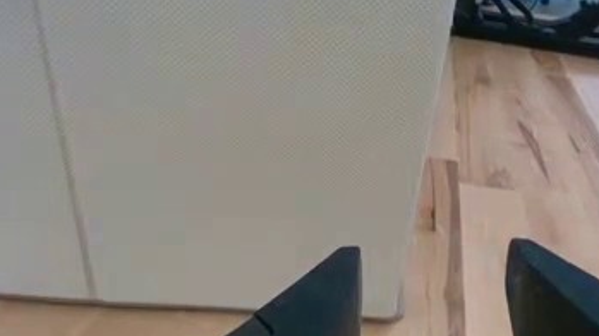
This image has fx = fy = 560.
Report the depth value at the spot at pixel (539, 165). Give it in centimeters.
40.0

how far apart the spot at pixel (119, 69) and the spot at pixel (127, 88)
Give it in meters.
0.008

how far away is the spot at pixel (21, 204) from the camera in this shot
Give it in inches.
9.7

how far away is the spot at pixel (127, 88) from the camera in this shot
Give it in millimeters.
214

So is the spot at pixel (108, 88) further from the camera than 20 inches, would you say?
nope

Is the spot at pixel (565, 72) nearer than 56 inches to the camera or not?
yep

